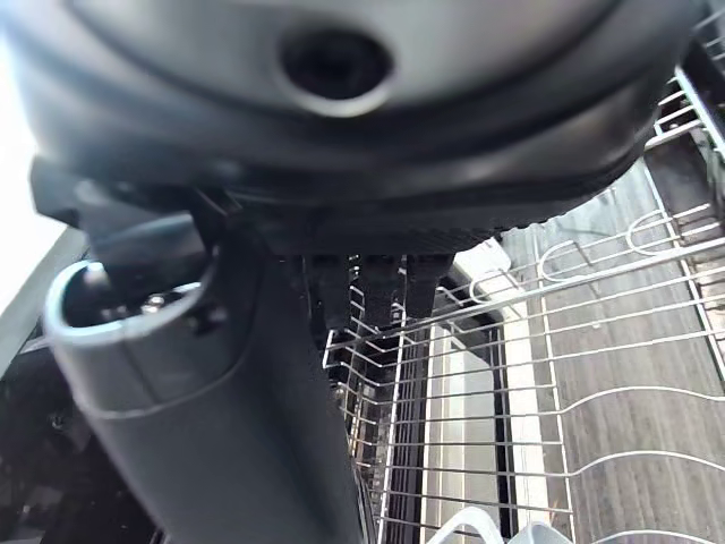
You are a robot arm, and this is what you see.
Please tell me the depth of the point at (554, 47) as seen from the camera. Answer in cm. 4.1 centimeters
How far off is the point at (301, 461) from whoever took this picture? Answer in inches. 2.7 inches
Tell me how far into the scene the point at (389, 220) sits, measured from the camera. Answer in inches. 2.5 inches
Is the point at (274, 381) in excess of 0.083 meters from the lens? no
